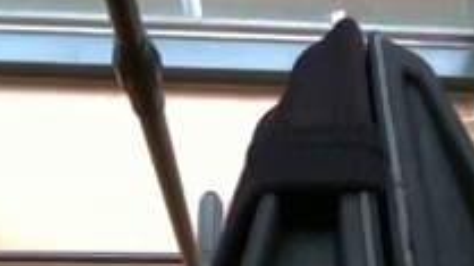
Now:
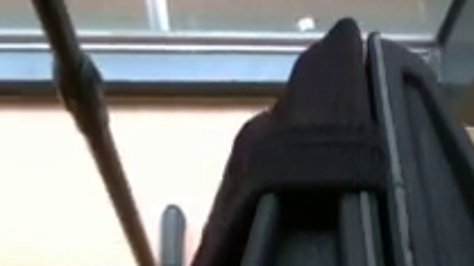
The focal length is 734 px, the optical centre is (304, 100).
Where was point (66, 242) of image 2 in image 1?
[108, 225]
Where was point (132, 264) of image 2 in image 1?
[174, 249]
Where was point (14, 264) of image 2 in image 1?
[54, 246]
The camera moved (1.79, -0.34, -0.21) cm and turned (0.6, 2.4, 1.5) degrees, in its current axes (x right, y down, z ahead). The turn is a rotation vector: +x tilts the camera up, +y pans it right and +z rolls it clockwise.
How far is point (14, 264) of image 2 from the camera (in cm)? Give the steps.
Same point in image 1: (54, 246)
Lens distortion: small
Corrected for the turn = (54, 246) rotated by (-0.6, -2.4, -1.5) degrees = (23, 263)
Disparity in x = 23 - 14 = 9 px, too small to triangulate
Depth by eye ≈ 123.6 cm
